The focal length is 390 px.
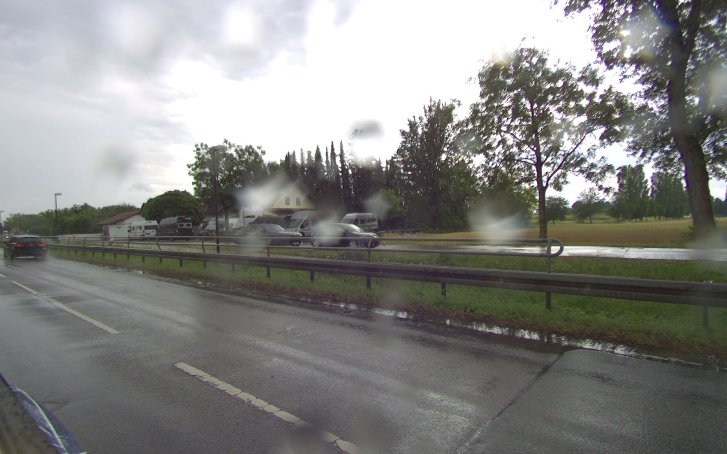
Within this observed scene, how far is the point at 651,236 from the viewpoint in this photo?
72.3 feet

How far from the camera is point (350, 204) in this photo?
6564 cm

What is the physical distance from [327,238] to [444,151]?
28871 mm

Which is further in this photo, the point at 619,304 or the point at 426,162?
the point at 426,162

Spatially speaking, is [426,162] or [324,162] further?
[324,162]

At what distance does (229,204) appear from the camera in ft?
123

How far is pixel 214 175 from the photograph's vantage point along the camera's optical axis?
135ft

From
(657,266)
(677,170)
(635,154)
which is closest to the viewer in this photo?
(657,266)

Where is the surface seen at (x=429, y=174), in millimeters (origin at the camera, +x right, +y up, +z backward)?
(6092, 4722, -36101)

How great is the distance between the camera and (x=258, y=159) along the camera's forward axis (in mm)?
43530

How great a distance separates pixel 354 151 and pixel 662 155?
161ft

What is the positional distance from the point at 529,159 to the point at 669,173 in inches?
266

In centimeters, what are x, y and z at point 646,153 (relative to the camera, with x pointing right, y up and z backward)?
(1460, 371, -2043)

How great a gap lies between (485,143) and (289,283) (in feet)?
51.1

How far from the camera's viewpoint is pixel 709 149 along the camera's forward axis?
20.5m

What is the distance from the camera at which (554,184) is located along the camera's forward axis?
24560 millimetres

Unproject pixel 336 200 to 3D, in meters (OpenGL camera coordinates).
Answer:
(-4.72, 4.41, -67.56)

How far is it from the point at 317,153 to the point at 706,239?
58.6m

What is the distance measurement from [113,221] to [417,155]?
189 ft

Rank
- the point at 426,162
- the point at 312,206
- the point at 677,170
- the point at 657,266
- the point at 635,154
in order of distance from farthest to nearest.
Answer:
1. the point at 312,206
2. the point at 426,162
3. the point at 635,154
4. the point at 677,170
5. the point at 657,266

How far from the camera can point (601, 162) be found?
19.7 metres

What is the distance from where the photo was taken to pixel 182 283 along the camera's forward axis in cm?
1150
